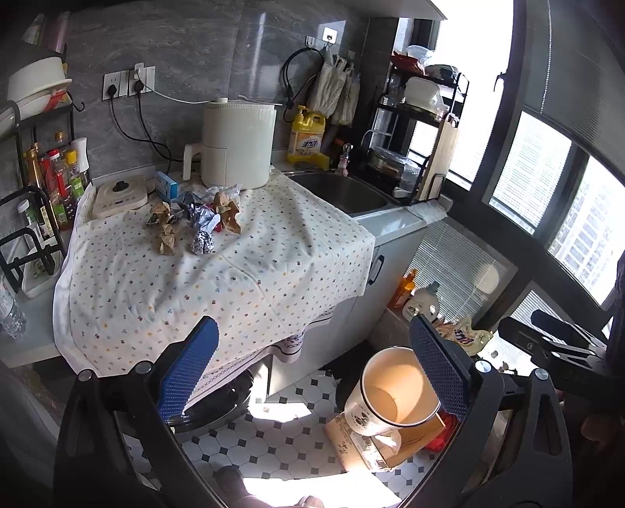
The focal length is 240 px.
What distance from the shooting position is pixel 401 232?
26.85 inches

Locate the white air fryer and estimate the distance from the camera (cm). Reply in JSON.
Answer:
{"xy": [234, 147], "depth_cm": 57.1}

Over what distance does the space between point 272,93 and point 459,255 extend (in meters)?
1.01

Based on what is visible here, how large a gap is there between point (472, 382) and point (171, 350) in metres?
0.12

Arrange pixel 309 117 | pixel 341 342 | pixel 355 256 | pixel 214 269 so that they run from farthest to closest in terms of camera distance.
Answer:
pixel 341 342 > pixel 309 117 > pixel 355 256 > pixel 214 269

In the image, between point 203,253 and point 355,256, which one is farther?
point 355,256

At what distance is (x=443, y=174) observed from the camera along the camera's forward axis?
781 mm

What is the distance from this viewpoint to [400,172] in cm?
81.7

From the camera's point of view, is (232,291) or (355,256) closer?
(232,291)

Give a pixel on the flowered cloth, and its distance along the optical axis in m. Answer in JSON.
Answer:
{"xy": [219, 274], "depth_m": 0.394}

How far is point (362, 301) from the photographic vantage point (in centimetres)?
86.5

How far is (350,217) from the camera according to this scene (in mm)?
629

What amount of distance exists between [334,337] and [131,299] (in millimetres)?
787

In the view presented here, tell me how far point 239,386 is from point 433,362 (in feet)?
2.46

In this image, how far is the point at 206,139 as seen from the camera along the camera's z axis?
0.56 meters

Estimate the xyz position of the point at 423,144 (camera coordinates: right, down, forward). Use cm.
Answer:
(51.5, -48.8, 95.2)

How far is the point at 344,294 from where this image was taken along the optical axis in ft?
2.05

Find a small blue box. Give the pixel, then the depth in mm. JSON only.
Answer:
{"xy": [166, 187], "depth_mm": 526}

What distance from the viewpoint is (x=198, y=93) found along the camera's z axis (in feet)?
1.97

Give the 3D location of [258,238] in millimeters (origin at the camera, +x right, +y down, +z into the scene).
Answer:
(-113, -25, 501)
